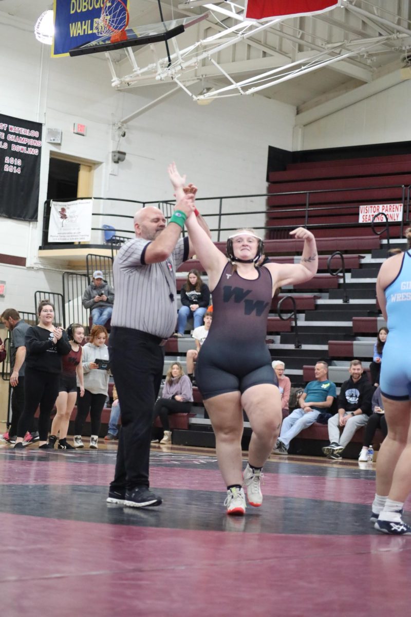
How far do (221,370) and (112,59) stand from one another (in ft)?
54.8

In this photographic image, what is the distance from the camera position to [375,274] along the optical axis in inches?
571

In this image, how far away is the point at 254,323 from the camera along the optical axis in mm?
4289

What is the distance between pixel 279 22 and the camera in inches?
674

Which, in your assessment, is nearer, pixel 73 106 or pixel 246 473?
pixel 246 473

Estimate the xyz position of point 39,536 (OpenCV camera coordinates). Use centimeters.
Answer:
(-61, 83, 303)

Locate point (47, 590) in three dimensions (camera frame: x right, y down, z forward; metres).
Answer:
(-0.42, 0.75, 2.20)

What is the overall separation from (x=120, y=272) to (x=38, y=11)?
15578mm

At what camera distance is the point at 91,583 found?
2.31 m

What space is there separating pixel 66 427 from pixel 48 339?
134 centimetres

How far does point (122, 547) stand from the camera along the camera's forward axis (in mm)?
2900

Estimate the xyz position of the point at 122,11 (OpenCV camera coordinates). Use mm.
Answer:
(-1422, -5092, 14219)

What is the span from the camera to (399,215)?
16.7 metres

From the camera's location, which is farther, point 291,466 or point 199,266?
point 199,266

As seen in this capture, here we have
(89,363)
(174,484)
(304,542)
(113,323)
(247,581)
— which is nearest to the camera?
(247,581)

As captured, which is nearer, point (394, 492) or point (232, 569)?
point (232, 569)

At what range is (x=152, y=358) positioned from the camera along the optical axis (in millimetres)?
4348

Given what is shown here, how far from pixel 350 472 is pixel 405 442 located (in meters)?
4.22

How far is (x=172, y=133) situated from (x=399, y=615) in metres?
19.7

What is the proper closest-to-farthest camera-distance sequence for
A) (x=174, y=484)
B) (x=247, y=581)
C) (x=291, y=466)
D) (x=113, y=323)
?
(x=247, y=581), (x=113, y=323), (x=174, y=484), (x=291, y=466)

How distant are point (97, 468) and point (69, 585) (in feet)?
14.9

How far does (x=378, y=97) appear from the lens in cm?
2111

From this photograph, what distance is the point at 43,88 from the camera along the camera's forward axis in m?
18.9
